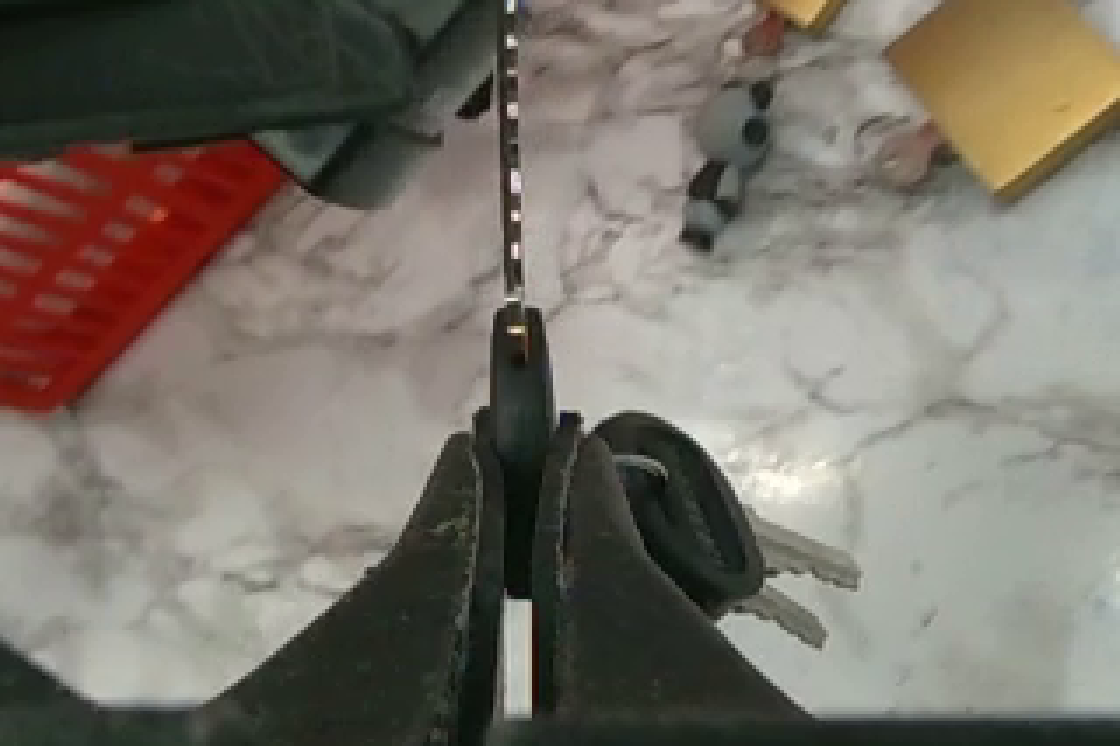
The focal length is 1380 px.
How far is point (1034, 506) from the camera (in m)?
0.366
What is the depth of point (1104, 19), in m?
0.406
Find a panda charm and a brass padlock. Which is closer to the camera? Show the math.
Panda charm: at (733, 127), depth ≈ 43.9 cm
Brass padlock: at (1013, 71), depth ≈ 39.6 cm
Comparison: 39.6 < 43.9
Closer: brass padlock
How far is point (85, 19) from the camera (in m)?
0.221
